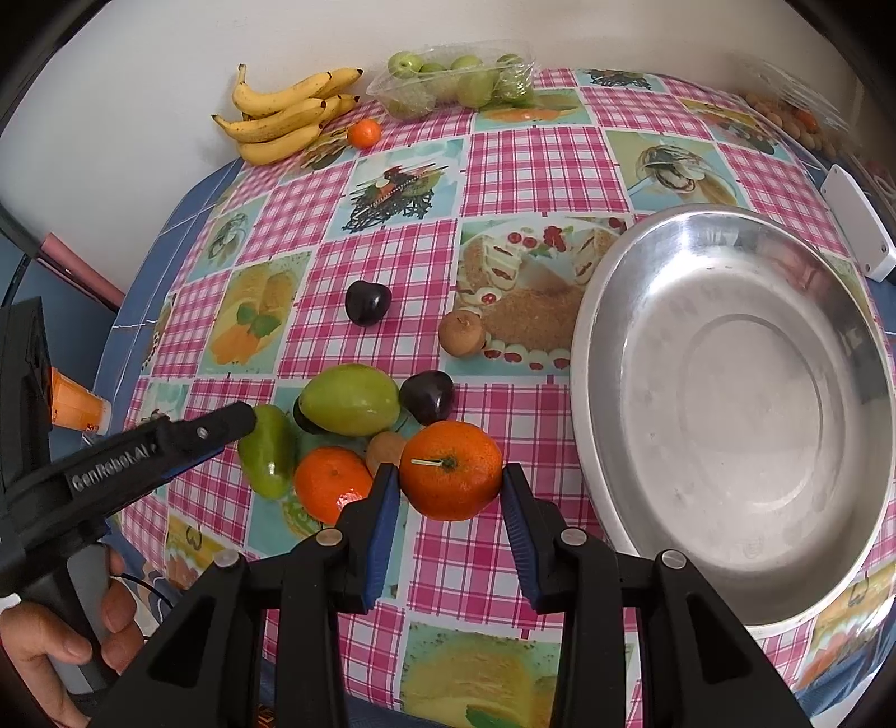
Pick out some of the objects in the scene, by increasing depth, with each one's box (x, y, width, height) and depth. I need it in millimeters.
green fruit: [298, 363, 102, 74]; 156 mm
green fruit: [237, 404, 60, 96]; 174 mm
green fruit: [510, 88, 29, 20]; 268 mm
green fruit: [381, 82, 55, 38]; 273 mm
yellow banana bunch: [212, 98, 113, 45]; 314 mm
yellow banana bunch: [238, 124, 85, 41]; 363 mm

